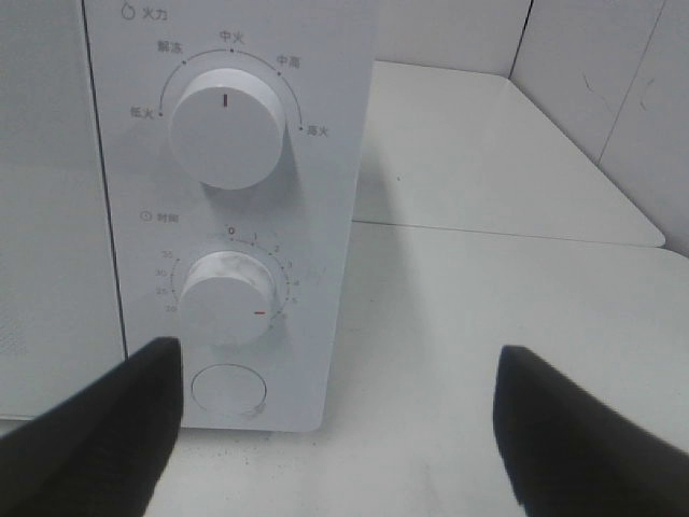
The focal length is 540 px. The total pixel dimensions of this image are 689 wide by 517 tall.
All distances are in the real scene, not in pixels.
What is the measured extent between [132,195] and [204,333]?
0.197 ft

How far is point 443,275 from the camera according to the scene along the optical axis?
1.440ft

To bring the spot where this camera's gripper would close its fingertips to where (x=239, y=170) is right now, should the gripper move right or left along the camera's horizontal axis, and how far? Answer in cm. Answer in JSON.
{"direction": "left", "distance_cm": 3.5}

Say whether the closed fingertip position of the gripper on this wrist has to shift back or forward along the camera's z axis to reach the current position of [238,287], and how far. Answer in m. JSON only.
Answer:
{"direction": "forward", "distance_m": 0.083}

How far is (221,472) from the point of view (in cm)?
26.9

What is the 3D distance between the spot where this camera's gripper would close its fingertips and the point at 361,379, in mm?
217

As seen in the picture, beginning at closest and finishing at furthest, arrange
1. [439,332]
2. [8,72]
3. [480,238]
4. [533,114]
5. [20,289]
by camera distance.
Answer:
[8,72]
[20,289]
[439,332]
[480,238]
[533,114]

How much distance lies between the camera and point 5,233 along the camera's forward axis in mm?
202

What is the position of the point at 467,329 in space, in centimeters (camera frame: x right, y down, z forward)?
(8.8, 6.5, 38.8)

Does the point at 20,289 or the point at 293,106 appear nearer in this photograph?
the point at 293,106

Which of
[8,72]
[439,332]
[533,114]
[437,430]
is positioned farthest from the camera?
[533,114]

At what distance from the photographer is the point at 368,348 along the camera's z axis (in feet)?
1.16

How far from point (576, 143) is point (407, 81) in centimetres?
28.4

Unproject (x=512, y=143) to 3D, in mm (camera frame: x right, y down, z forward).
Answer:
(218, -124, 703)

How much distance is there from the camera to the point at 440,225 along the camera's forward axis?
0.50 m

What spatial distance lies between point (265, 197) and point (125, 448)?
4.90 inches

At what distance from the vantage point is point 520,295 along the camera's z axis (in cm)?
43.2

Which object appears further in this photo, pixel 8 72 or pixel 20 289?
pixel 20 289

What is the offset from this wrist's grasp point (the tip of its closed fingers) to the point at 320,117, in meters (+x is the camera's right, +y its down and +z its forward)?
(-0.009, -0.073, 0.067)

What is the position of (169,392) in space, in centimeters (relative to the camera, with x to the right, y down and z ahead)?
(-3.5, 3.0, 10.7)

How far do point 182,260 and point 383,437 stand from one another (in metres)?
0.16

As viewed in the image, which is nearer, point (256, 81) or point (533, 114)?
point (256, 81)

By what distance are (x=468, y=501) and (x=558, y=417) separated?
20.8cm

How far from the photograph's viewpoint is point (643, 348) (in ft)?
1.32

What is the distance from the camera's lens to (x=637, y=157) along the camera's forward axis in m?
0.59

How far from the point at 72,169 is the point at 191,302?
6.3cm

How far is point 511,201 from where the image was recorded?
56.4cm
